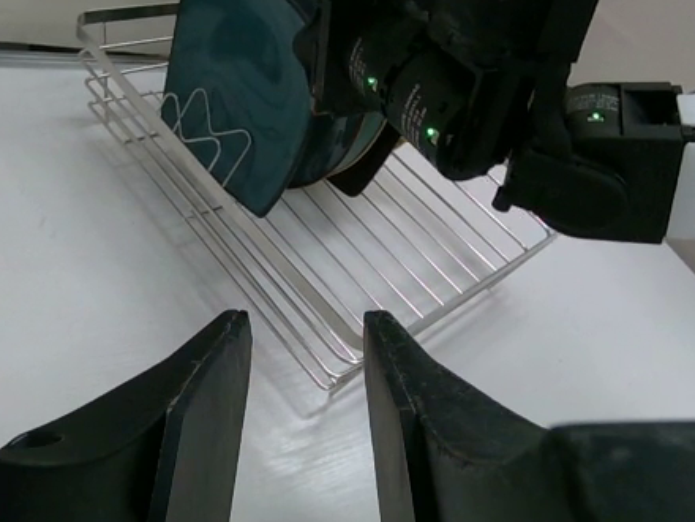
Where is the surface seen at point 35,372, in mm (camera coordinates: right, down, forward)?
(-217, 77, 421)

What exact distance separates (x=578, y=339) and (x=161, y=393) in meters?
0.617

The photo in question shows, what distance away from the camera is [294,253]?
0.584 meters

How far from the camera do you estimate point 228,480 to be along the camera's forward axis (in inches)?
4.70

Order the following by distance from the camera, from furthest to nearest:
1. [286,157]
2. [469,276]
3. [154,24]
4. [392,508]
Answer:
[154,24]
[469,276]
[286,157]
[392,508]

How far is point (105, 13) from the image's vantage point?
21.95 inches

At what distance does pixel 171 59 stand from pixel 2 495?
0.583m

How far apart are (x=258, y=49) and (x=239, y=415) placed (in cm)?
43.6

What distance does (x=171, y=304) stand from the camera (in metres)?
0.498

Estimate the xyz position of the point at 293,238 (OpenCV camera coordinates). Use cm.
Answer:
(-5.3, -2.2, 59.7)

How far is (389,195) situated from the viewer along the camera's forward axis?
69.5 centimetres

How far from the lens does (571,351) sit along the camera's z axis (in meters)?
0.628

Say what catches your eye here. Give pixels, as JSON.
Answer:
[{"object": "silver wire dish rack", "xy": [403, 260]}]

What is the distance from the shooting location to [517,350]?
60.3 cm

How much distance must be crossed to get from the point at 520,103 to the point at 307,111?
23.7 centimetres

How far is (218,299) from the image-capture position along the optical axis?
518 millimetres

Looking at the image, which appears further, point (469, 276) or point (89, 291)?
point (469, 276)

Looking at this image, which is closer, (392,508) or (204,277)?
(392,508)
